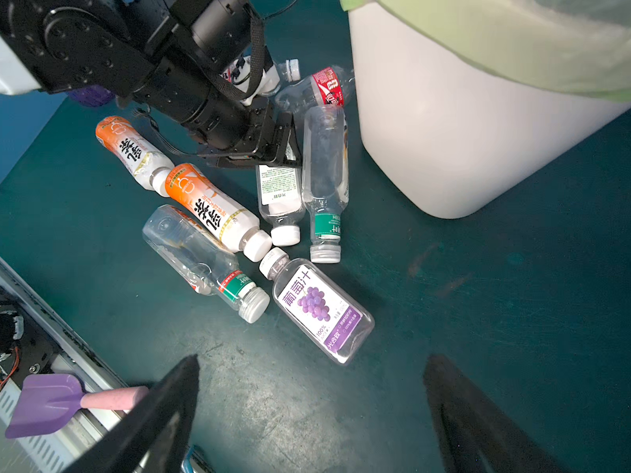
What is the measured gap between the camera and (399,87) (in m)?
0.219

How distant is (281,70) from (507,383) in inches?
19.91

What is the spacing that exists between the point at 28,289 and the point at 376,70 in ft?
2.103

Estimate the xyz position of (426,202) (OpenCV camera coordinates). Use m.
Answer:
(0.137, -0.041, 0.331)

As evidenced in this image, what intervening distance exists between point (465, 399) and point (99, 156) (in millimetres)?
656

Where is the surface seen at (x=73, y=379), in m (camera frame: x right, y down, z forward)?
(-0.358, 0.196, 0.395)

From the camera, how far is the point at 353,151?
1.349 ft

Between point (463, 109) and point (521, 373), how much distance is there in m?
0.292

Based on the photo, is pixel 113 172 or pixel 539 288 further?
pixel 113 172

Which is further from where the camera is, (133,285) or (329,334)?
(133,285)

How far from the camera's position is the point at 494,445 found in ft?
0.217

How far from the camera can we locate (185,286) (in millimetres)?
408

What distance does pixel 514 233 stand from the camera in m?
0.349

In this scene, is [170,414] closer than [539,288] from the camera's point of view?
Yes

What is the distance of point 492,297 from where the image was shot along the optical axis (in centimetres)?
33.7

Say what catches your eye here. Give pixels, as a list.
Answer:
- green band (327, 226)

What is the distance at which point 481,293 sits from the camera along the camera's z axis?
0.340 meters

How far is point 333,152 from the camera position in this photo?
0.349 metres
